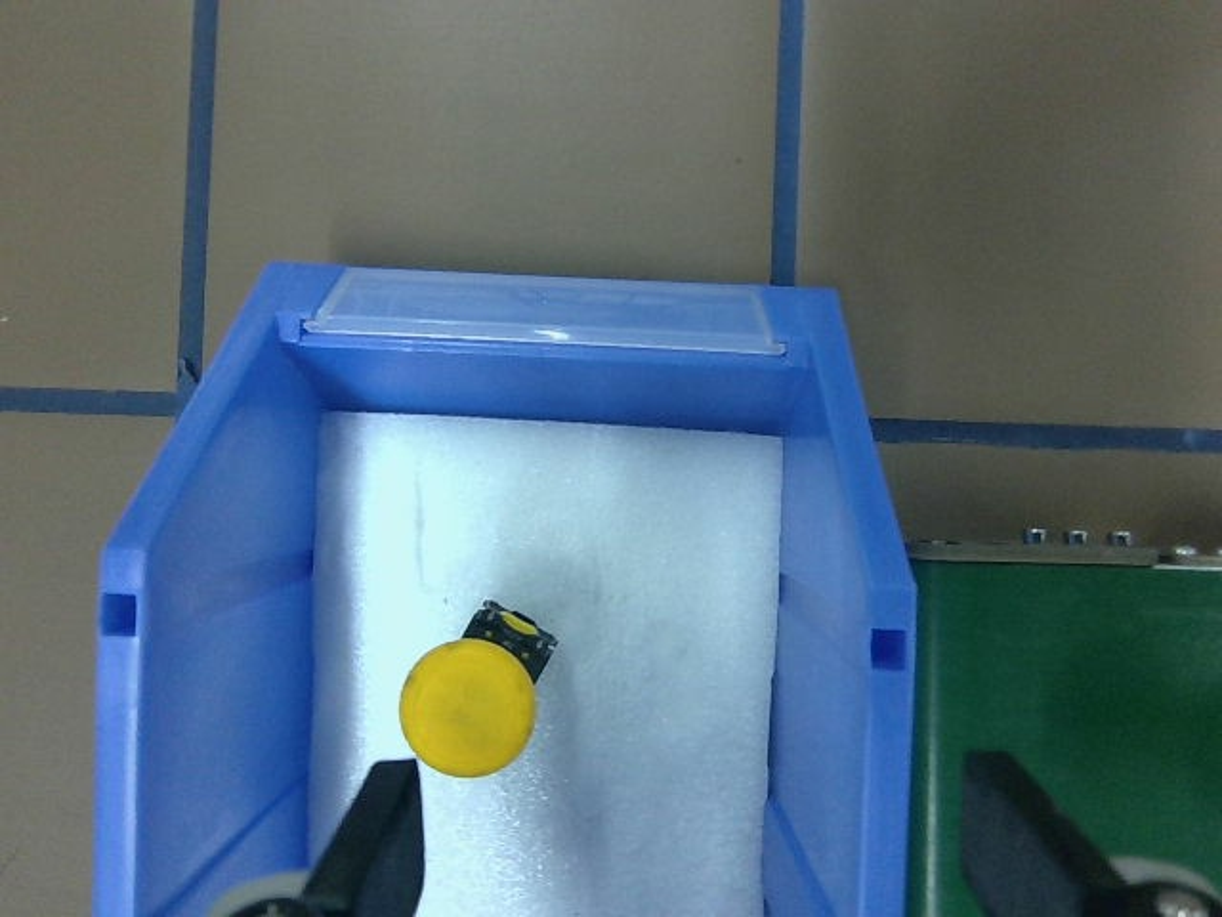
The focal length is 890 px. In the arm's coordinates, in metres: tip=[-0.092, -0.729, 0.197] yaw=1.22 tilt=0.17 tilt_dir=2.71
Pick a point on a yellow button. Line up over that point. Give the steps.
Yellow button: at (468, 696)
Spot straight below the gripper: (648, 644)
Gap right in the image ≈ -0.054 m
Gap up in the image ≈ -0.002 m
Image right, in the arm's axes = (cos(yaw), sin(yaw)) = (cos(1.22), sin(1.22)) = (0.344, 0.939)
Image up, in the arm's axes = (-sin(yaw), cos(yaw)) = (-0.939, 0.344)
Move = gap right * image right + gap up * image up = -0.054 * (0.344, 0.939) + (-0.002) * (-0.939, 0.344) = (-0.017, -0.051) m
Target = tip + move = (-0.092, -0.729) + (-0.017, -0.051) = (-0.109, -0.780) m
Length of the move = sqrt((-0.017)^2 + (-0.051)^2) = 0.054 m
Lined up to begin with (within 0.02 m)? 0.054 >= 0.02, so no
